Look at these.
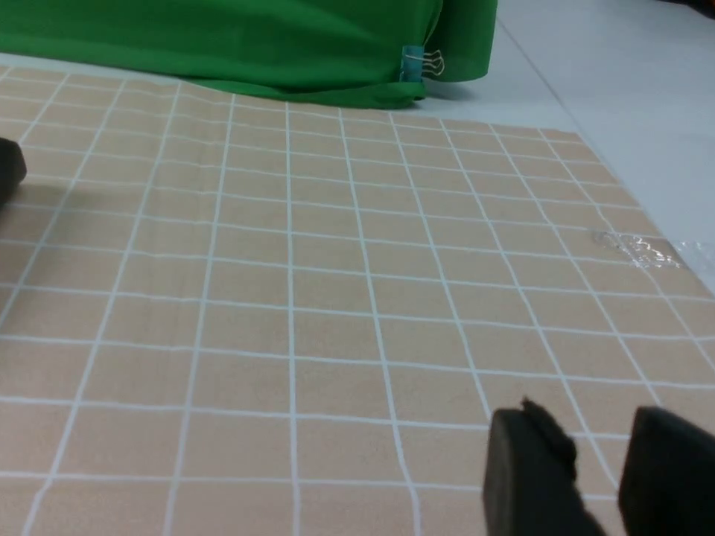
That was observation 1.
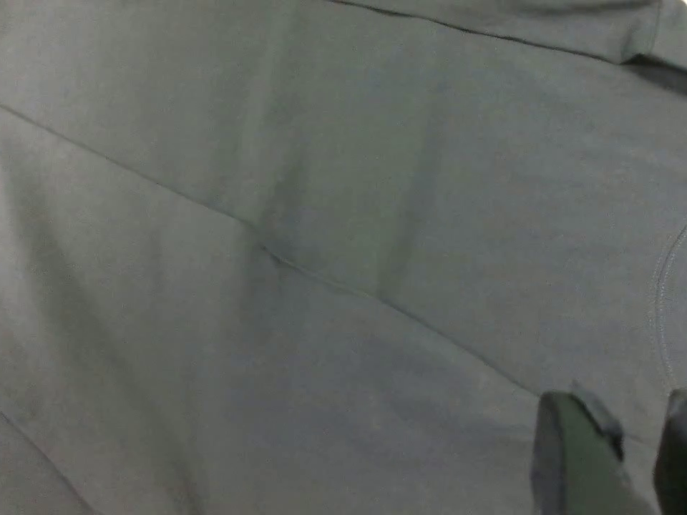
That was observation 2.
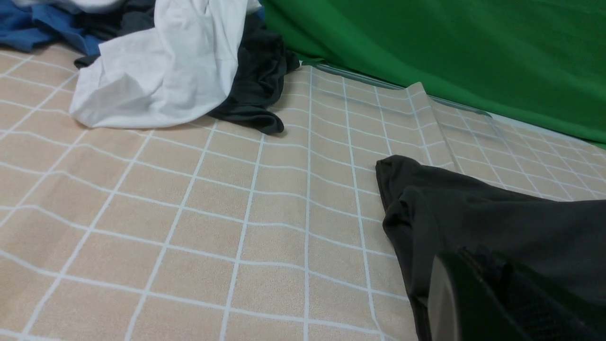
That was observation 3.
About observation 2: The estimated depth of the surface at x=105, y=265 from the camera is 361 mm.
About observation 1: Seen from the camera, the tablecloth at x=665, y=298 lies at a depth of 451 mm.
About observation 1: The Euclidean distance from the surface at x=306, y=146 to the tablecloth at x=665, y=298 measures 302 mm.
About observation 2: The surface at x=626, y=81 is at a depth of 376 mm.
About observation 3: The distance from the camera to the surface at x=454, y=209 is 354 mm.
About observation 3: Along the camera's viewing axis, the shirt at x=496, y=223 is 356 mm out.
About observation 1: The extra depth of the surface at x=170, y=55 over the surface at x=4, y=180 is 234 mm.
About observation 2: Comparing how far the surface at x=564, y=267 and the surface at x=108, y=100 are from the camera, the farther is the surface at x=108, y=100.
